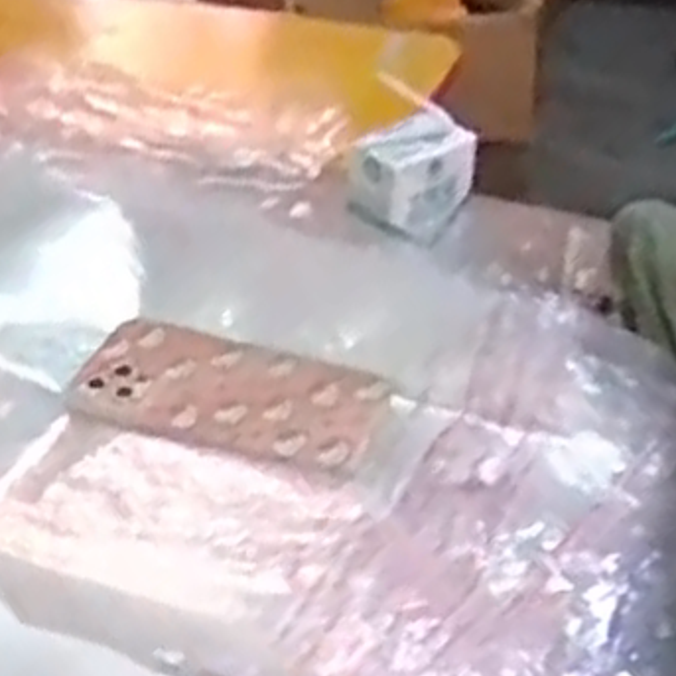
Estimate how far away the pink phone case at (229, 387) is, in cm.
69.2
